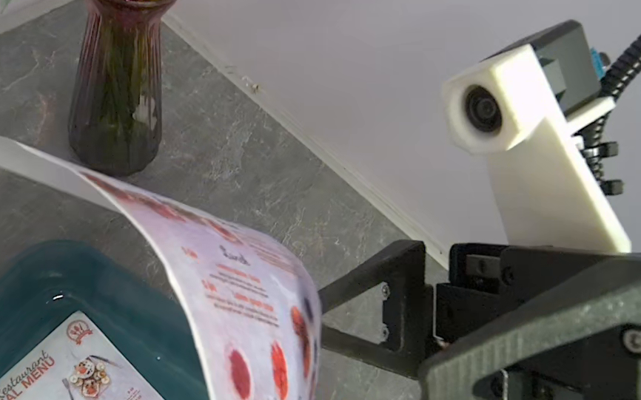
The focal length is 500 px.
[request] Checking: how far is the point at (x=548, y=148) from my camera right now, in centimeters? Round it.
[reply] approximately 20 cm
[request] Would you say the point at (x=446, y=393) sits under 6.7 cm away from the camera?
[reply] nope
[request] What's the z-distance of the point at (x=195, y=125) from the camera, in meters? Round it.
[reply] approximately 0.63 m
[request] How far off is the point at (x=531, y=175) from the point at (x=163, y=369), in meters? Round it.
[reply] approximately 0.36 m
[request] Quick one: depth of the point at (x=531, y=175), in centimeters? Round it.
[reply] approximately 21 cm
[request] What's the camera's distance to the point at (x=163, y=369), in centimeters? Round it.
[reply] approximately 44 cm
